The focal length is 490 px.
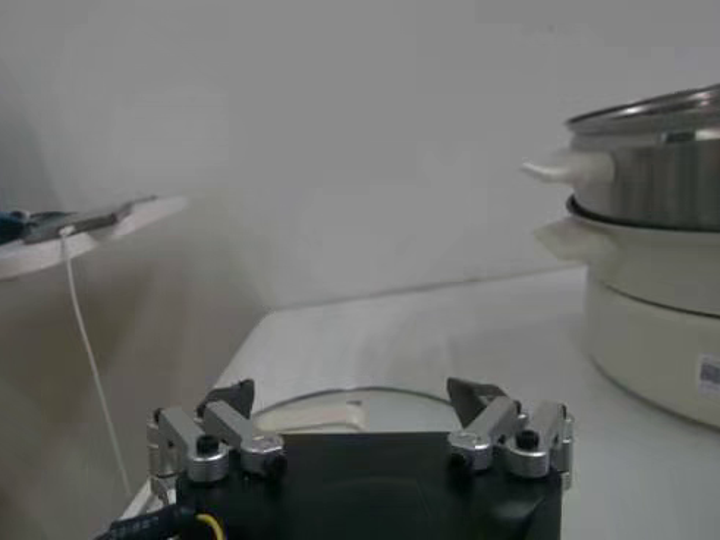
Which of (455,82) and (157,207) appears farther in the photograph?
(455,82)

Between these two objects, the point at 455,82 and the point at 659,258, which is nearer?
the point at 659,258

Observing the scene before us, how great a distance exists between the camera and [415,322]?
624mm

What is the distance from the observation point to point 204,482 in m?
0.148

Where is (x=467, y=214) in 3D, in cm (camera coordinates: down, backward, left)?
(-7.8, -70.9, -15.2)

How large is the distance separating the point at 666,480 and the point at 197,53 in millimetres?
717

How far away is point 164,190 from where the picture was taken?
0.742 metres

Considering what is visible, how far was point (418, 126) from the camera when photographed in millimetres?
682

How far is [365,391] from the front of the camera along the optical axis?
48.1cm

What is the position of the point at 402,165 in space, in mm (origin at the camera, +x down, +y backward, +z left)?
(-149, -698, -59)

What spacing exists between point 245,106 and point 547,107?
0.416 metres

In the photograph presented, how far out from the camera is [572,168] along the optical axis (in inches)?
14.11

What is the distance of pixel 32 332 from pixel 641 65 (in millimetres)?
1043

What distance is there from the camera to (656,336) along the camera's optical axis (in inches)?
13.55

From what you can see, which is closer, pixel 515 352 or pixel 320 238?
pixel 515 352

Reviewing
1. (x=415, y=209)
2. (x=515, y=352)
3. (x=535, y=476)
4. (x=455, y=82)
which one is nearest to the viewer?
(x=535, y=476)

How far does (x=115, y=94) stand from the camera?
0.710 m

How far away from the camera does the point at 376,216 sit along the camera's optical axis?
0.722 metres

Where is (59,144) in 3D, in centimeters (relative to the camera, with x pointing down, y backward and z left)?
(-20.1, -74.0, 48.2)

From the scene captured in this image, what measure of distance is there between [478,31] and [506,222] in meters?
0.255

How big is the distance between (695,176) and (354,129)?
468 millimetres

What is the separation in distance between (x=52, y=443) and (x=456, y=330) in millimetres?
839

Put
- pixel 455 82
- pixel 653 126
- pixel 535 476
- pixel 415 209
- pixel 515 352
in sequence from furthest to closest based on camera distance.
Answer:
pixel 415 209, pixel 455 82, pixel 515 352, pixel 653 126, pixel 535 476
